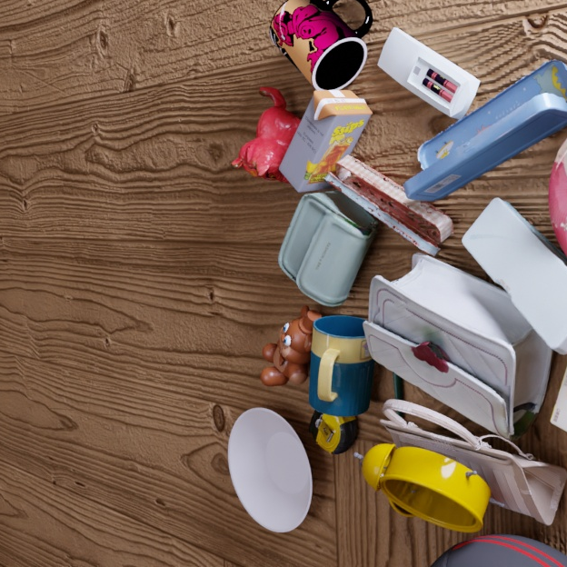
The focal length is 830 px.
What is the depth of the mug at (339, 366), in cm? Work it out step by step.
Endpoints: (346, 315), (336, 416)
Real size ≈ 12.5 cm
Apparent size = √((346 - 336)² + (416 - 315)²) = 101 px
Distance = focal length · real size / apparent size = 830 · 12.5 / 101 = 102.7 cm
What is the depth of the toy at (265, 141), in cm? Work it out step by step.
Endpoints: (281, 94), (251, 175)
Real size ≈ 11.4 cm
Apparent size = √((281 - 251)² + (175 - 94)²) = 86 px
Distance = focal length · real size / apparent size = 830 · 11.4 / 86 = 110.0 cm
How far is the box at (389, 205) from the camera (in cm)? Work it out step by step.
Endpoints: (337, 162), (444, 240)
Real size ≈ 15.9 cm
Apparent size = √((444 - 337)² + (240 - 162)²) = 132 px
Distance = focal length · real size / apparent size = 830 · 15.9 / 132 = 100.0 cm
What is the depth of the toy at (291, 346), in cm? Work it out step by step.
Endpoints: (303, 306), (283, 385)
Real size ≈ 10.7 cm
Apparent size = √((303 - 283)² + (385 - 306)²) = 81 px
Distance = focal length · real size / apparent size = 830 · 10.7 / 81 = 109.6 cm
